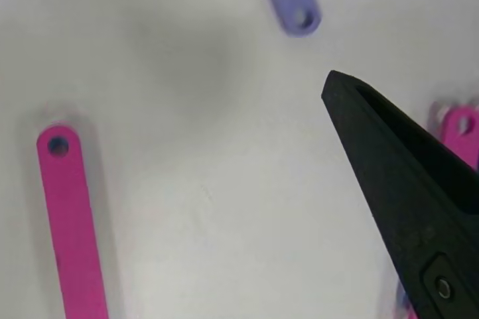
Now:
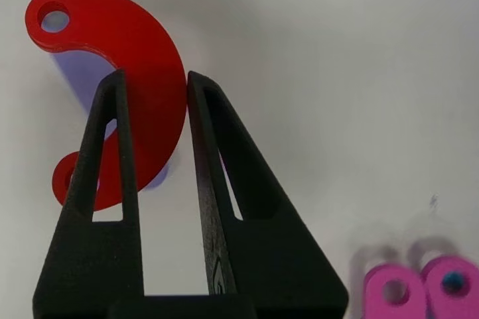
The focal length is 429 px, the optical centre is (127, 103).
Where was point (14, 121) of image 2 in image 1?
out of view
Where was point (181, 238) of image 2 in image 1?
[315, 80]
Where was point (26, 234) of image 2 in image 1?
[190, 66]
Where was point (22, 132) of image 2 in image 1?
out of view
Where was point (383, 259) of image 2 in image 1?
[450, 108]
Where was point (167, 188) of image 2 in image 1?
[310, 39]
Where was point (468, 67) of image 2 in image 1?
out of view
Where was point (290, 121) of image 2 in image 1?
out of view
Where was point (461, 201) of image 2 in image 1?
out of view
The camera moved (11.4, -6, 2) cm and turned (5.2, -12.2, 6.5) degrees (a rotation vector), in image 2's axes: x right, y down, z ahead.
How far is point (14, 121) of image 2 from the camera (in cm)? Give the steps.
Match in image 1: out of view, so can't triangulate
Depth ≈ 17.9 cm
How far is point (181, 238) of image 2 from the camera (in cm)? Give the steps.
Match in image 1: (315, 80)
Lens distortion: small
Without the rotation = (315, 80) rotated by (-5.2, 12.2, -6.5) degrees = (434, 89)
Parallax in x = 434 - 181 = 253 px
Pixels from centre = 434 - 127 = 307 px
Depth = (focal length * move right - pixels from centre * move ahead) / parallax = (429 * 11.4 - 307 * 2) / 253 = (4890.6 - 614) / 253 = 4276.6 / 253 = 16.9 cm
